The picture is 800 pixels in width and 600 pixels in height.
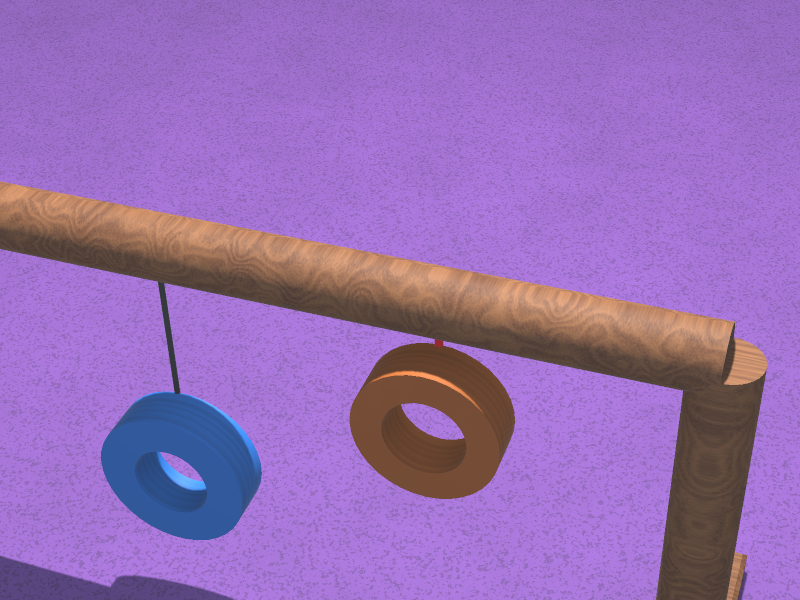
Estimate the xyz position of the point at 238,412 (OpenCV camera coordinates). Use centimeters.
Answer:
(-8.2, 5.7, 70.4)

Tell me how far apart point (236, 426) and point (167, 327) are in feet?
0.164

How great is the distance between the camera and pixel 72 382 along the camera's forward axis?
72.6 centimetres

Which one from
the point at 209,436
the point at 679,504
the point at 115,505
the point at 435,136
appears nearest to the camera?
the point at 679,504

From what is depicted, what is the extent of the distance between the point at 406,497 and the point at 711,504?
20.8 centimetres

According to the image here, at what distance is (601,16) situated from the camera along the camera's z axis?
3.516 feet

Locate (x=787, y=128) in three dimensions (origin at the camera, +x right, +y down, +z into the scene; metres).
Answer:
(0.258, -0.114, 0.926)

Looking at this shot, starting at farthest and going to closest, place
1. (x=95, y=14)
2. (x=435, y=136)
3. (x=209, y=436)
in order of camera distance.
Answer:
1. (x=95, y=14)
2. (x=435, y=136)
3. (x=209, y=436)

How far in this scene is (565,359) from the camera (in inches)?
18.08

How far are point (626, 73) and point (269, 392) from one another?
0.417m

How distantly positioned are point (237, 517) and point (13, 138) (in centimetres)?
47.1

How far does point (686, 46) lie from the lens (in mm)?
1027

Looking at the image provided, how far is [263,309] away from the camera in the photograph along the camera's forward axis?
2.539ft

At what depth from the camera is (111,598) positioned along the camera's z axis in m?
0.605

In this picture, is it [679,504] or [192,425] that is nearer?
[679,504]

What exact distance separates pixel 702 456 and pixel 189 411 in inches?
7.91

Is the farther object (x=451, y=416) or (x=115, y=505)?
(x=115, y=505)

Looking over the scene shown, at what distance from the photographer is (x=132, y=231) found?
0.501 m

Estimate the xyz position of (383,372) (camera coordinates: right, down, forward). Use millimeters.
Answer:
(-6, 25, 487)

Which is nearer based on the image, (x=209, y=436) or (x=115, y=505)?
(x=209, y=436)

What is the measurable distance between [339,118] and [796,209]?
309 mm

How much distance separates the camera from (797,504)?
0.643 meters

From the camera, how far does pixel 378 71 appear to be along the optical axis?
100.4 centimetres
